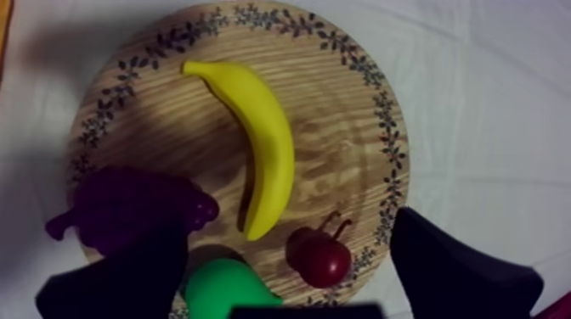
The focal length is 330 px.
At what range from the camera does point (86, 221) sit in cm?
19.9

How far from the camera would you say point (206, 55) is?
253 mm

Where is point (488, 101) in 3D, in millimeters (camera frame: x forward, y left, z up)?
(381, -278, 83)

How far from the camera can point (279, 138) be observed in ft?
0.823

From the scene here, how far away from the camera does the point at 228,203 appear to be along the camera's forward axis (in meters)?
0.285

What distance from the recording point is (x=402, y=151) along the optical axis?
32.5 cm

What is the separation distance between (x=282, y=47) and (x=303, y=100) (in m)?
0.052

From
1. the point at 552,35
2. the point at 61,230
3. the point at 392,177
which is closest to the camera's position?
the point at 61,230

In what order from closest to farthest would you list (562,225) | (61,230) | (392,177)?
(61,230)
(392,177)
(562,225)

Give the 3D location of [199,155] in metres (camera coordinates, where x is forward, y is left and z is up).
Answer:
(0.270, 0.072, 0.005)

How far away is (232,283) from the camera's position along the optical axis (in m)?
0.242

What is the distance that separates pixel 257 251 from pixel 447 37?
32.8 cm

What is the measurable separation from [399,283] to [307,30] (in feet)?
1.002

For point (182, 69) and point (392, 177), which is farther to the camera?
point (392, 177)

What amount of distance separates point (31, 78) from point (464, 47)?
1.561 ft

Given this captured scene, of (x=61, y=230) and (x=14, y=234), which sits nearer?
(x=61, y=230)

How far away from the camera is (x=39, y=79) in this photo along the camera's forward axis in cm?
21.6

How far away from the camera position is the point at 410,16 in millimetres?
322

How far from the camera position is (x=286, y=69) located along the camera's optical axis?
0.278 meters

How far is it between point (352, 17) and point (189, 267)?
28.5 cm

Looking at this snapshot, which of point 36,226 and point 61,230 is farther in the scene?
point 36,226

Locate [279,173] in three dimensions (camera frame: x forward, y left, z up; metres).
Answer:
(0.254, 0.004, -0.009)

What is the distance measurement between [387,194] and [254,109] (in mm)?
172
